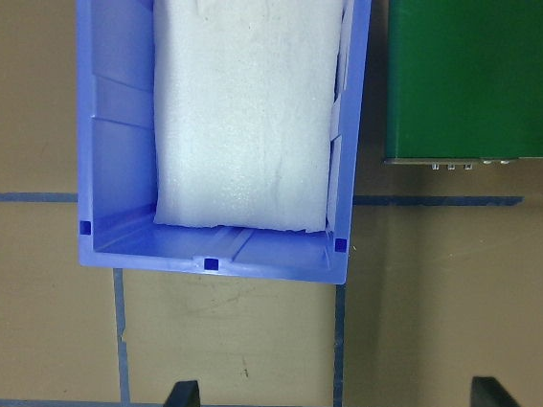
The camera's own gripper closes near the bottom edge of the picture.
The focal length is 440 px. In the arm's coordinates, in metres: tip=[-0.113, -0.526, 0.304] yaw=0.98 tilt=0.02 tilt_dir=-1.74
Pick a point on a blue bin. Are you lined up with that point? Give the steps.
Blue bin: at (119, 237)
Where the gripper would land: (320, 281)
Gap right in the image: about -0.163 m
Gap up in the image: about 0.031 m
Image right, in the arm's axes = (cos(yaw), sin(yaw)) = (cos(0.98), sin(0.98)) = (0.557, 0.830)
Image up, in the arm's axes = (-sin(yaw), cos(yaw)) = (-0.830, 0.557)
Move = gap right * image right + gap up * image up = -0.163 * (0.557, 0.830) + 0.031 * (-0.830, 0.557) = (-0.117, -0.118) m
Target = tip + move = (-0.113, -0.526) + (-0.117, -0.118) = (-0.230, -0.644) m
Distance to move = sqrt((-0.117)^2 + (-0.118)^2) = 0.166 m
Lined up (within 0.02 m)? 0.166 >= 0.02, so no
